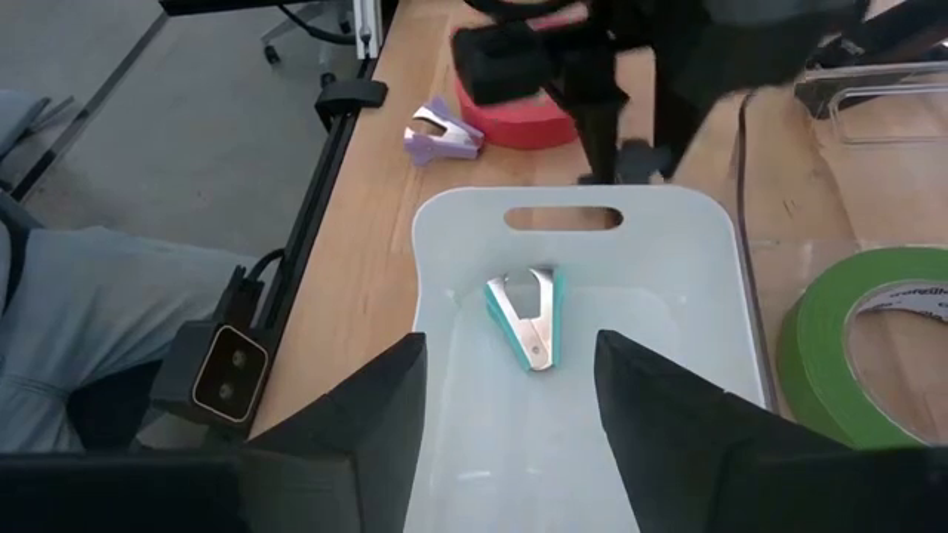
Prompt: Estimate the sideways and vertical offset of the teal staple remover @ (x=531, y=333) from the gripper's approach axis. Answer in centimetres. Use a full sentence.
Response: To center the teal staple remover @ (x=531, y=333) on the tool axis, the gripper moves 2.1 centimetres right and 6.5 centimetres down.

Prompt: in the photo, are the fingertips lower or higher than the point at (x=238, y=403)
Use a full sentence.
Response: In the photo, the fingertips appear higher than the point at (x=238, y=403).

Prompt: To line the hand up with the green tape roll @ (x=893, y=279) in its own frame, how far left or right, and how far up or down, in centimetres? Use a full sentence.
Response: To line the gripper up with the green tape roll @ (x=893, y=279) in its own frame, it should move 19.2 centimetres right and 2.8 centimetres down.

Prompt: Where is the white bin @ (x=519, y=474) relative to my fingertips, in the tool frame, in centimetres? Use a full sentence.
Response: The fingertips will meet the white bin @ (x=519, y=474) after a gripper-frame move of 1.3 centimetres right, 11.8 centimetres down and 8.6 centimetres forward.

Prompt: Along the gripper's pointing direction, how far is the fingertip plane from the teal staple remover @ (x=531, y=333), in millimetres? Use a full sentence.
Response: For the fingertips to be even with the teal staple remover @ (x=531, y=333), the arm must advance 130 millimetres.

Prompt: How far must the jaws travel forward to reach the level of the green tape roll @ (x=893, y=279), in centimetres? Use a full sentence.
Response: Depth-wise, along the approach, the green tape roll @ (x=893, y=279) lies in front of the fingers by 11.6 centimetres.

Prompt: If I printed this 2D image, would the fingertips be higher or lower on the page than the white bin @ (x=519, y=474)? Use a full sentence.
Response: The fingertips are higher in the 2D image.

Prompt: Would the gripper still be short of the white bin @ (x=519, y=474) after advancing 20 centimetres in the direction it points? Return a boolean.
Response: False

